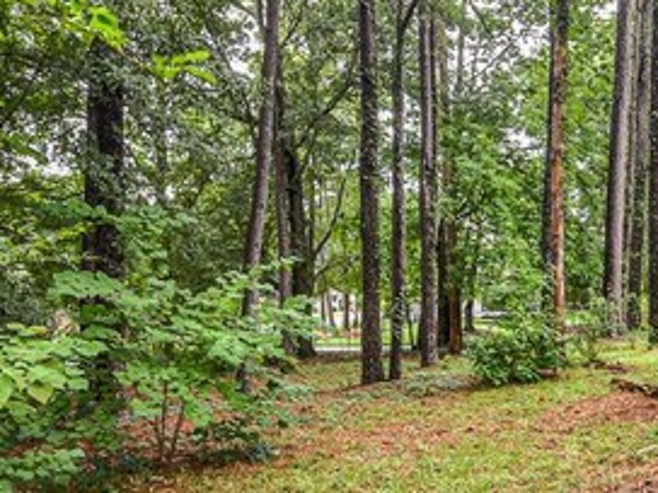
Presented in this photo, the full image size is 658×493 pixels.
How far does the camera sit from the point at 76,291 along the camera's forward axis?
12.8ft

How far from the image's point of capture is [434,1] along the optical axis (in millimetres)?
10057

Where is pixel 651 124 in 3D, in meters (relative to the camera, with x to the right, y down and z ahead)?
(6.35, -2.35, 11.35)

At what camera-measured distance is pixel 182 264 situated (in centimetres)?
1177

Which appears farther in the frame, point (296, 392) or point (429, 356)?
point (429, 356)

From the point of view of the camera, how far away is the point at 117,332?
178 inches

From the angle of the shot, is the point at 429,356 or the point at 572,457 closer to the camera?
the point at 572,457

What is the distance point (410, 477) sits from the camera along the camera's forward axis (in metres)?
4.16

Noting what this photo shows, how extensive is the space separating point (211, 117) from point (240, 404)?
3936 millimetres

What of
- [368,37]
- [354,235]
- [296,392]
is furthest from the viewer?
[354,235]

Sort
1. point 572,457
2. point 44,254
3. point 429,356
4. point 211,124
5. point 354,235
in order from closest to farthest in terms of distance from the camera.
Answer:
point 44,254, point 572,457, point 211,124, point 429,356, point 354,235

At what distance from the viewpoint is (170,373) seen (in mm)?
4238

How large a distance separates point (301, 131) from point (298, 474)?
32.7ft

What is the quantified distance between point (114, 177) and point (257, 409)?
2.76 meters

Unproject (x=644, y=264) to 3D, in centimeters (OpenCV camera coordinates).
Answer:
(828, 51, 1494)

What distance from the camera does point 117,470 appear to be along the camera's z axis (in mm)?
4741

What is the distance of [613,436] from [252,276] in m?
3.17

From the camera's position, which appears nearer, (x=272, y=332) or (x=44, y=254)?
(x=44, y=254)

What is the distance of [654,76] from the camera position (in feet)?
37.2

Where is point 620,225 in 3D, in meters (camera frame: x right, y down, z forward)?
(5.79, -0.37, 11.37)

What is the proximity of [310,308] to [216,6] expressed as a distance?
5872mm

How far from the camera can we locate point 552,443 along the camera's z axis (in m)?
4.50

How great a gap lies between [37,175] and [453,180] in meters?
10.1
